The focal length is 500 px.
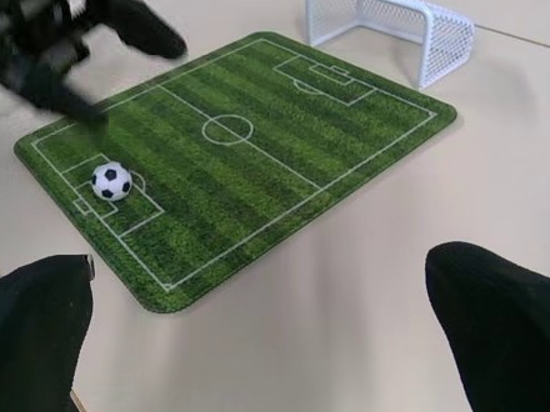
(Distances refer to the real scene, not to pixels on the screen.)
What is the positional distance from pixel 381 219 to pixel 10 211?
0.22m

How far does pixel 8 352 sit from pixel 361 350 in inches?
6.60

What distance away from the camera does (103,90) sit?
38.9 centimetres

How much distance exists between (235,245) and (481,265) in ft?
0.59

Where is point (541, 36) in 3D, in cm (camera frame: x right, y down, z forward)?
(20.7, -13.1, 40.3)

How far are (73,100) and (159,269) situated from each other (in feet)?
0.32

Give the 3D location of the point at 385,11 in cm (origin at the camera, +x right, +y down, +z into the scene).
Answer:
(9.3, -16.4, 43.3)

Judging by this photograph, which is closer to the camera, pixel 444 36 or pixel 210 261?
pixel 210 261

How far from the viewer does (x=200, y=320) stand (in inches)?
8.88

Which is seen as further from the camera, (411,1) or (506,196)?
(411,1)

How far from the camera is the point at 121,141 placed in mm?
334

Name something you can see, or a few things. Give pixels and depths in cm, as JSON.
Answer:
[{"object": "ball", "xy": [111, 179], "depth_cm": 28.8}]

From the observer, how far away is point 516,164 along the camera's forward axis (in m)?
0.29

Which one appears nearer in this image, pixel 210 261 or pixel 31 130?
pixel 210 261

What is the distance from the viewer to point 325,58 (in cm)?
40.2

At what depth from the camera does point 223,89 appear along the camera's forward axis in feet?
1.24

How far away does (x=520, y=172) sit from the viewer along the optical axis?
28.6cm

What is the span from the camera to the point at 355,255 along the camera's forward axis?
9.79 inches
